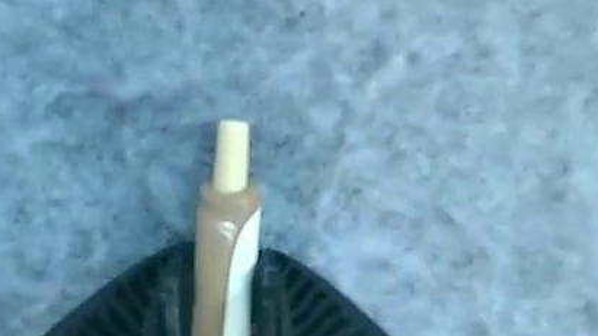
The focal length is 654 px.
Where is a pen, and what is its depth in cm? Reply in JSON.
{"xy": [225, 213], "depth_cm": 12.1}
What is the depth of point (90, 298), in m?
0.109
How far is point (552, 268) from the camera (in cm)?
13.2
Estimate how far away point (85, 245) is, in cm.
12.9
